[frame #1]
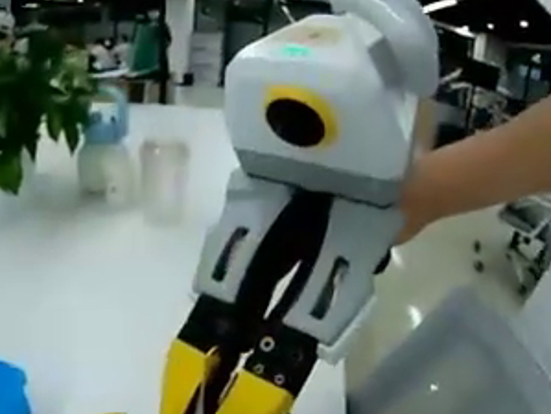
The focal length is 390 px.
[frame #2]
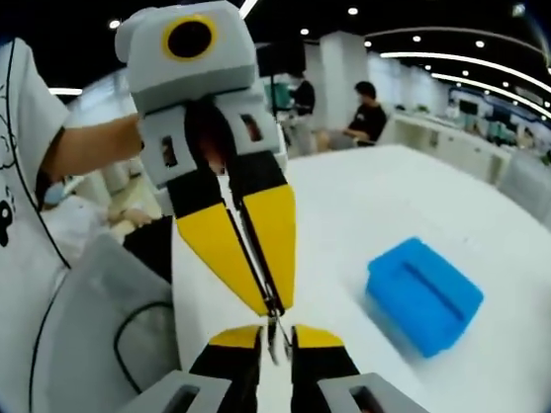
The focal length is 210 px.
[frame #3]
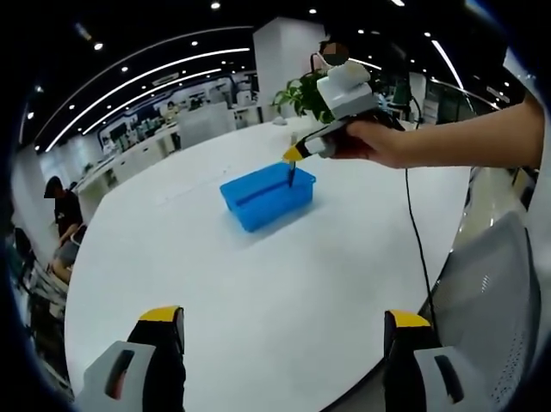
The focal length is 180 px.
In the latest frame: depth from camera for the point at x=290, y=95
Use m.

0.585 m.

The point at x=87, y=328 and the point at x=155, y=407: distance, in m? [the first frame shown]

0.135 m.

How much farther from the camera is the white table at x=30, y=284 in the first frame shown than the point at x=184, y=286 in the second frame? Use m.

0.109 m.

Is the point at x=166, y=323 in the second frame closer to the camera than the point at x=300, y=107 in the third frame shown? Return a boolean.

True

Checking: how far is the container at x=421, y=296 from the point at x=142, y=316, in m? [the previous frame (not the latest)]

0.433 m.

